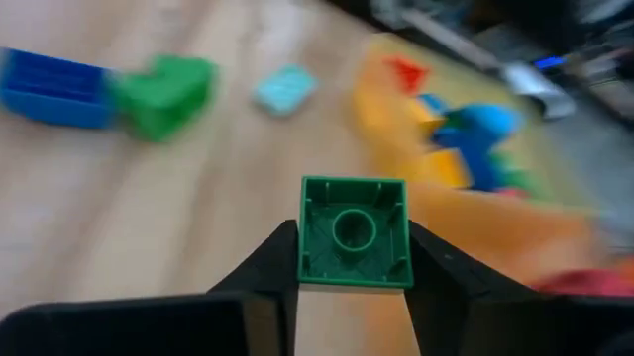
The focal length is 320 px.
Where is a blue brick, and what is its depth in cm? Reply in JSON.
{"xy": [284, 89], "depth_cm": 27.5}
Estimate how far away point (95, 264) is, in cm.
15.1
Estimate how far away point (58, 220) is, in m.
0.15
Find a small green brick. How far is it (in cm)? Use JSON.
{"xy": [163, 95], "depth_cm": 18.9}
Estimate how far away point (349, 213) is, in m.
0.10
